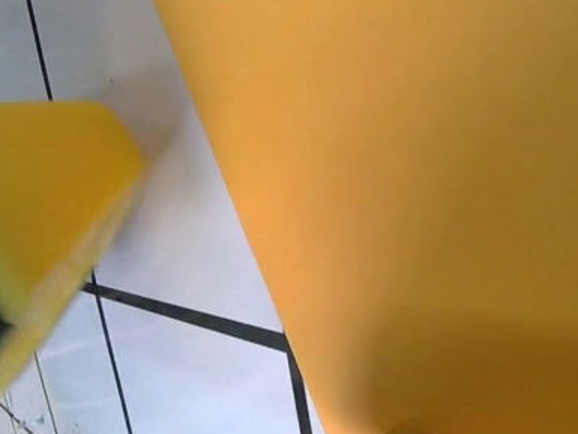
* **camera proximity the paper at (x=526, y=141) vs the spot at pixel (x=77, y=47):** The paper at (x=526, y=141)
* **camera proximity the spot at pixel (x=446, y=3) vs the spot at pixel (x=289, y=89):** The spot at pixel (x=446, y=3)
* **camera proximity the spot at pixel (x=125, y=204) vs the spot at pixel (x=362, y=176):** The spot at pixel (x=362, y=176)
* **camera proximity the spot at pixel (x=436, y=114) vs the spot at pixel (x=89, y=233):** The spot at pixel (x=436, y=114)
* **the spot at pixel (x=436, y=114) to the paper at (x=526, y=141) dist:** 13 mm
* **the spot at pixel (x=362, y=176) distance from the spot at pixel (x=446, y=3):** 27 mm
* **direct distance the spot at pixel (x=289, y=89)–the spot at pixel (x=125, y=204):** 40 mm
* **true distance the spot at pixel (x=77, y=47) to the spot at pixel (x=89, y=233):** 79 mm
